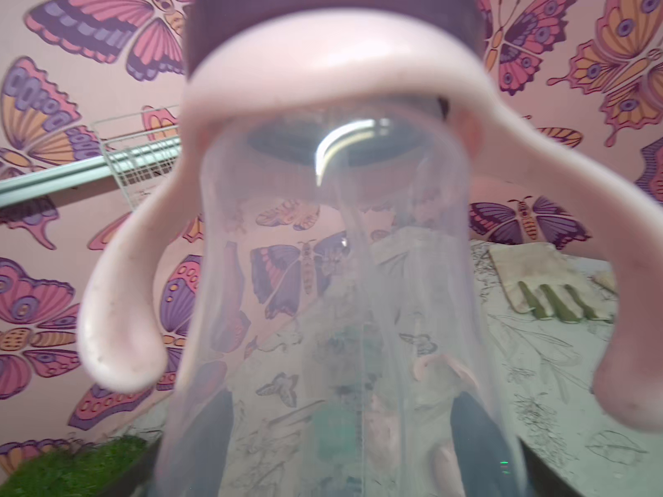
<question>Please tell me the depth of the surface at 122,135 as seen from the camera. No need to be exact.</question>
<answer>48 cm</answer>
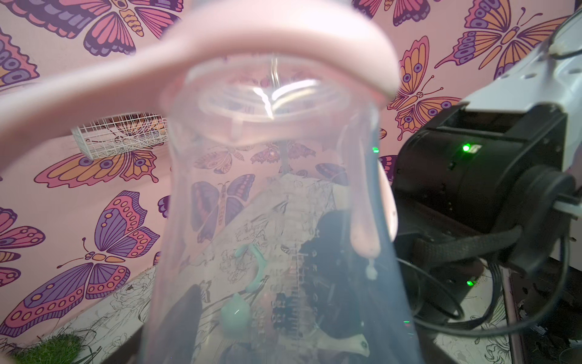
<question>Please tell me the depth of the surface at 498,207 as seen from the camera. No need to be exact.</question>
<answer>12 cm</answer>
